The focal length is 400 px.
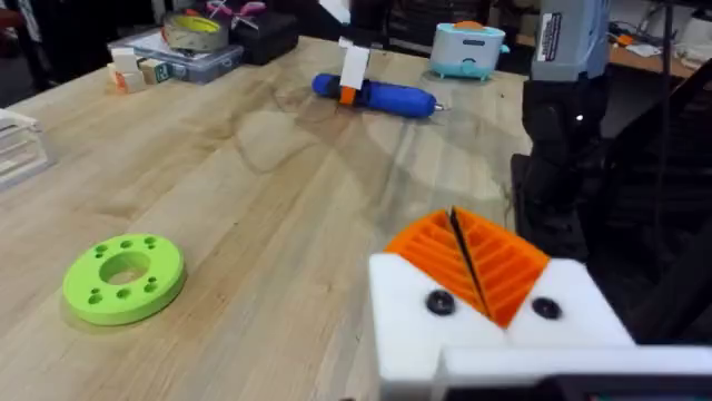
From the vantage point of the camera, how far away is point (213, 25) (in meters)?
0.753

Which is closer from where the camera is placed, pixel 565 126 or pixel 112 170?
pixel 565 126

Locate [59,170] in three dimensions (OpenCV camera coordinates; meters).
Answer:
(-0.335, -0.038, 0.462)

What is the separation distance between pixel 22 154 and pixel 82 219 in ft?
0.424

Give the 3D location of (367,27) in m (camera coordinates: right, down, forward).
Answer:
(0.021, -0.256, 0.586)

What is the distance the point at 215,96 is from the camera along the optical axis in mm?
657

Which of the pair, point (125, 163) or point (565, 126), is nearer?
point (565, 126)

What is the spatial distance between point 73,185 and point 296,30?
1.916 feet

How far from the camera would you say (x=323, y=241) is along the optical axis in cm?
40.9

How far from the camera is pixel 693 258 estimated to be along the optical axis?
273mm

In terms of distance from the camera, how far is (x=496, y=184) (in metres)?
0.523

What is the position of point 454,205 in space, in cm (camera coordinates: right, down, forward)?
(12.0, 0.1, 47.9)

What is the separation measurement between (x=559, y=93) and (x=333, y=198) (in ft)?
0.854

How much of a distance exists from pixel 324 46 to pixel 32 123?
62.2cm

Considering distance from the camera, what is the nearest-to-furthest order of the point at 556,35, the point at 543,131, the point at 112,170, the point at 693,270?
the point at 693,270 < the point at 556,35 < the point at 543,131 < the point at 112,170

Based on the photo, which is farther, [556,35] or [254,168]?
[254,168]

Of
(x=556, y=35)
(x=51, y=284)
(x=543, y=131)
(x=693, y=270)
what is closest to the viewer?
(x=693, y=270)

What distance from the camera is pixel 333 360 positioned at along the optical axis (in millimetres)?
306

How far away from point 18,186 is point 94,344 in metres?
0.248

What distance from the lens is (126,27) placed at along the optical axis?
2328 mm

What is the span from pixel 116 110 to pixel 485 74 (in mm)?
660

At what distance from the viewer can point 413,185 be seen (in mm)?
503

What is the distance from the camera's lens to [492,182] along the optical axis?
1.729 feet
